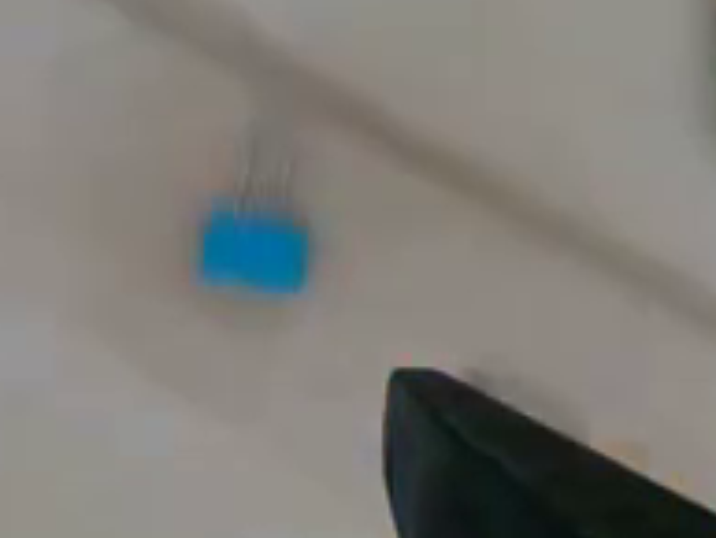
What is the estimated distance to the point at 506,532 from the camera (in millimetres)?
88

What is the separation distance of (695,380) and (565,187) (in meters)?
0.032

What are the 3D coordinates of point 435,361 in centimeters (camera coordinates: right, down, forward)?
(1.0, 1.3, 18.2)

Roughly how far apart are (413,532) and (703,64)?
9.1cm

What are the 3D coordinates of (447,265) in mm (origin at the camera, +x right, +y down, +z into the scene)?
(12, -1, 178)

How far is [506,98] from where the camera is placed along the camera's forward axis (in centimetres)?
17.3

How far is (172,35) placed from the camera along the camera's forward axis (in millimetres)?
173

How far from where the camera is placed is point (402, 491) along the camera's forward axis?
0.353 feet

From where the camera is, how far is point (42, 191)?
0.179 meters

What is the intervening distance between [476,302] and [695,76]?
0.041m

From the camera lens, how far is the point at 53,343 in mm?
184

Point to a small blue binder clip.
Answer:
(254,250)

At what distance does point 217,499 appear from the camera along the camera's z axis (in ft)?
0.617

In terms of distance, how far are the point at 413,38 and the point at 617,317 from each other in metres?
0.047

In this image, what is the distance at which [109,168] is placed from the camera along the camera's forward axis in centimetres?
17.8
